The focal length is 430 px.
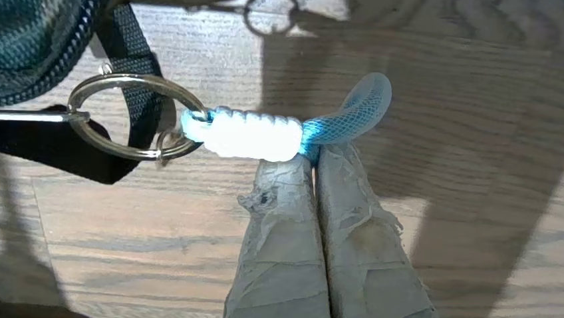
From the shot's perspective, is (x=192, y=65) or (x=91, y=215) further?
(x=91, y=215)

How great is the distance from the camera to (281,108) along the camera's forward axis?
271 millimetres

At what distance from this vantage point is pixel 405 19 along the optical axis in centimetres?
24.4

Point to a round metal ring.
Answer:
[128, 116]

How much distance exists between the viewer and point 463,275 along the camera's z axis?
1.130 ft

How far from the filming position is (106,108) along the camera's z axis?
272 mm

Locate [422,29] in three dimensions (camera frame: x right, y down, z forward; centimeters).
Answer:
(7.9, -7.3, 24.7)

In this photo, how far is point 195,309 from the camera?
368 millimetres

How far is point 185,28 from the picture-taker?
24.8 cm

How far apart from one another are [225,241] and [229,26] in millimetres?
159

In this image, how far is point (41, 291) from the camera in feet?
1.182

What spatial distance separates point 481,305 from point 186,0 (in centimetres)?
33.0

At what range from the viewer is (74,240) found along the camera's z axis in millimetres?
329

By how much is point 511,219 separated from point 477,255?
39 mm

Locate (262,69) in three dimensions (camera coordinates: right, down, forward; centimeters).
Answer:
(-1.2, -5.3, 26.0)

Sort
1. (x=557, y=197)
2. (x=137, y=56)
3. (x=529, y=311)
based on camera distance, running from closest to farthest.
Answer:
(x=137, y=56)
(x=557, y=197)
(x=529, y=311)

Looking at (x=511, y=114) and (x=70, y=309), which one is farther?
(x=70, y=309)

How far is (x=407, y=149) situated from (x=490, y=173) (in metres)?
0.062
